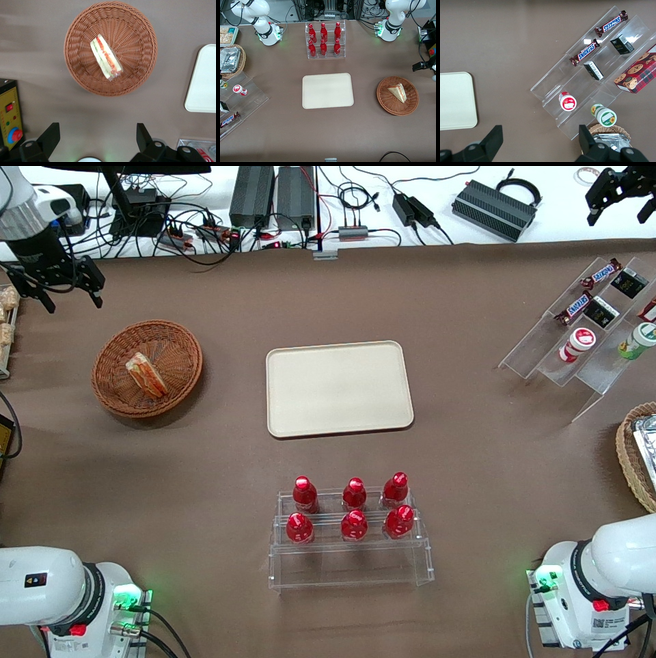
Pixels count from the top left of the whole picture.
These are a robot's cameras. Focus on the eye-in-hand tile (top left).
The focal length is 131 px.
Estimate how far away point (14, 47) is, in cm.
45.6
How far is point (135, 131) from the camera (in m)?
0.57
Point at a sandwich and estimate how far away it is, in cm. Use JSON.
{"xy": [106, 56], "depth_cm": 37.5}
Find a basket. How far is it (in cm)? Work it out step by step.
Position in the image: (138, 37)
Opposite edges: (63, 49), (157, 49)
Span in pixels = 157 - 63 = 94 px
Actual span ~ 28.8 cm
Depth = focal length * actual span / span in pixels = 131 * 28.8 / 94 = 40.1 cm
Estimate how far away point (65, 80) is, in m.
0.50
